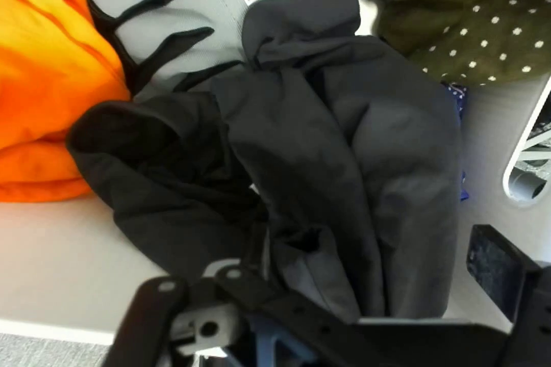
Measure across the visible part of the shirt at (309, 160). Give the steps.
Actual span ≈ 21.3 cm
Edges: (74, 160), (459, 160)
Apparent span = 459 − 74 = 385 px
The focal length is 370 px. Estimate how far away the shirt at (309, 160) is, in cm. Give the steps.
Distance = focal length × actual span ÷ apparent span = 370 × 21.3 ÷ 385 = 20.5 cm
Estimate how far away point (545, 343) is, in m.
0.08
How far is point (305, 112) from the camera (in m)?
0.20
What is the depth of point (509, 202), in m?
0.22
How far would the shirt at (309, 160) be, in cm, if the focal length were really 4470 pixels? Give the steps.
Distance = focal length × actual span ÷ apparent span = 4470 × 21.3 ÷ 385 = 247.3 cm
